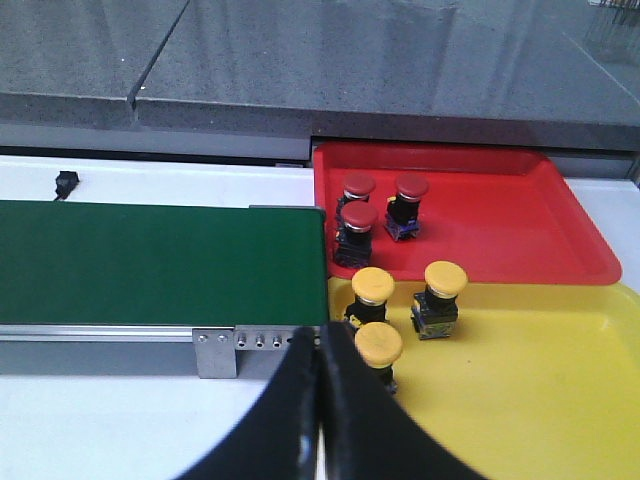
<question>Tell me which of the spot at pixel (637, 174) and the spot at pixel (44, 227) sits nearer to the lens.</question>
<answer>The spot at pixel (44, 227) is closer to the camera.</answer>
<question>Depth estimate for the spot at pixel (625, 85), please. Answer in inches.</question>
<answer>Estimated at 28.7 inches.</answer>
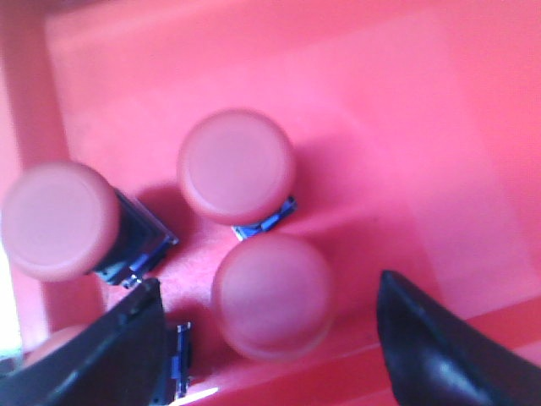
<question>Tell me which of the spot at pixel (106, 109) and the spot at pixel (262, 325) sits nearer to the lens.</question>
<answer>The spot at pixel (262, 325) is closer to the camera.</answer>
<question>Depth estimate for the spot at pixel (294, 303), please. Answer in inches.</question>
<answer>Estimated at 4.9 inches.</answer>
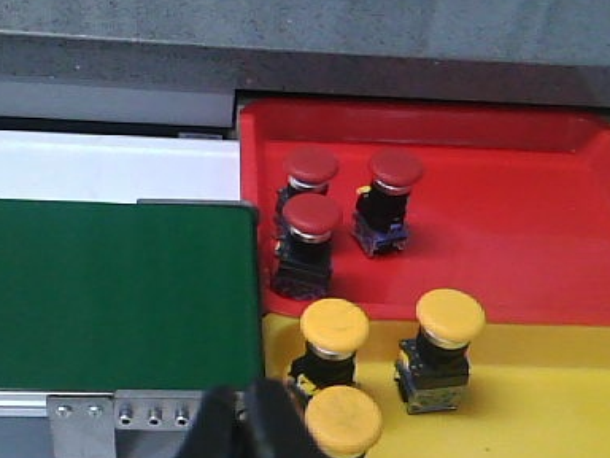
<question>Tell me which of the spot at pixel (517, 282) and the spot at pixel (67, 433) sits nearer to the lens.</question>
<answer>The spot at pixel (67, 433) is closer to the camera.</answer>
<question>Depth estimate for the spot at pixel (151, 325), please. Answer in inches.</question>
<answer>Estimated at 16.6 inches.</answer>
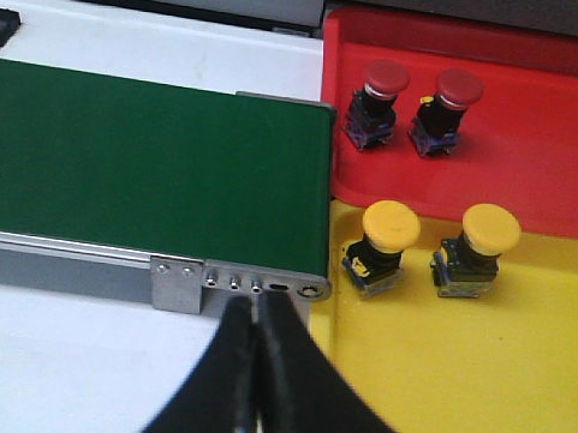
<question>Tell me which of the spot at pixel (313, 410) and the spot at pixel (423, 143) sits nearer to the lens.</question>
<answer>The spot at pixel (313, 410) is closer to the camera.</answer>
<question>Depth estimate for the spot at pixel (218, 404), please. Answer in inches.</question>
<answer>Estimated at 3.0 inches.</answer>
